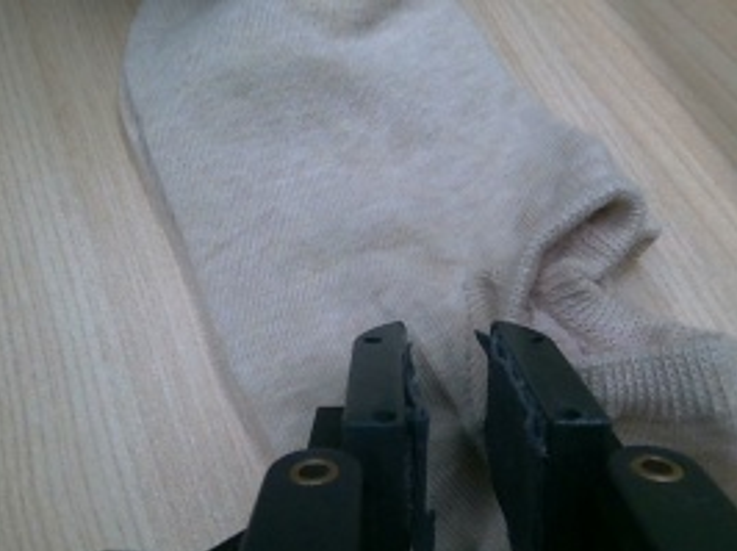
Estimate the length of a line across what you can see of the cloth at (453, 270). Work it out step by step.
Real size ≈ 8.4 cm
Endpoints: (244, 419), (610, 160)
Size in pixels = √((610 − 244)² + (419 − 160)²) = 448 px
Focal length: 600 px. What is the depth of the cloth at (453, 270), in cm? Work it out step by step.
Depth = focal length × real size / size in pixels = 600 × 8.4 / 448 = 11.2 cm
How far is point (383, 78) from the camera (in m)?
0.13
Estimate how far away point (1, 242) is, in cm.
13.0
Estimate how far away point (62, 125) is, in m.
0.14
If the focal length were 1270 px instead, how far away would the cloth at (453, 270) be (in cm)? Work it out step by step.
Depth = focal length × real size / size in pixels = 1270 × 8.4 / 448 = 23.8 cm
